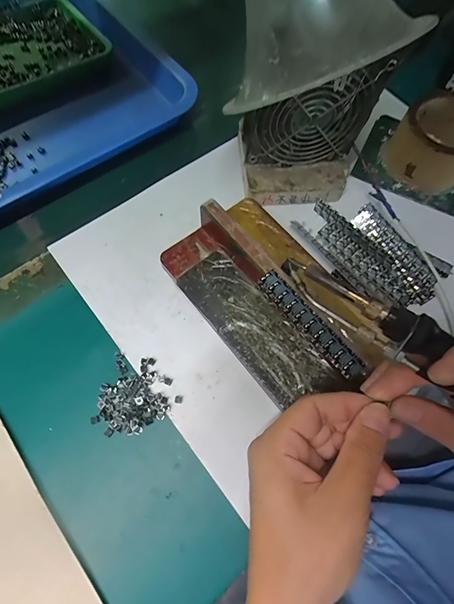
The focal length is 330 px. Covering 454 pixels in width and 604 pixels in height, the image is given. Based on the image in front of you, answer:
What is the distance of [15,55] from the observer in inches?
17.98

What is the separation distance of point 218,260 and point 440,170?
286 millimetres

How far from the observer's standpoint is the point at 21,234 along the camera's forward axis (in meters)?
0.365

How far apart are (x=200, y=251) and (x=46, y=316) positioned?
166 mm

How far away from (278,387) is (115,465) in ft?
0.502

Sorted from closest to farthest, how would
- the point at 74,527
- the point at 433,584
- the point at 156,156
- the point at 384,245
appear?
the point at 433,584, the point at 74,527, the point at 384,245, the point at 156,156

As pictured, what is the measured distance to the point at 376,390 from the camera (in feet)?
0.667

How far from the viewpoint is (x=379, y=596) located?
22.0cm

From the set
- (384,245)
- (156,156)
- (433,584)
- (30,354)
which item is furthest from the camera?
(156,156)

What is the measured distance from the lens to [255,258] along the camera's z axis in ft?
0.958

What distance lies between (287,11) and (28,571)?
1.482 feet

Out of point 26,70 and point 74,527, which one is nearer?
point 74,527

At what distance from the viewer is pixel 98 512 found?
26.4cm

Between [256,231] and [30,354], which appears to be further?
[256,231]

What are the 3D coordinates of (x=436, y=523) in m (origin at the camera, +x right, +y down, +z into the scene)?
(0.178, 0.188, 0.278)

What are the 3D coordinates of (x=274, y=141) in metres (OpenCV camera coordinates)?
(0.049, -0.168, 0.342)

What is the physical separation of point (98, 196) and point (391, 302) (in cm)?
35.6

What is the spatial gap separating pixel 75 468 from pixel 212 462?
114 mm

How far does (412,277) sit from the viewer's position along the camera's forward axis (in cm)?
34.0

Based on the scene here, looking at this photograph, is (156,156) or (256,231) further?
(156,156)

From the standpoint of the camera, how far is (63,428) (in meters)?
0.283

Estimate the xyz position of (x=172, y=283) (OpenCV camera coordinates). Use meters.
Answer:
(-0.057, -0.020, 0.341)

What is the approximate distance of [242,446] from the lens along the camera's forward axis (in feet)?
0.941
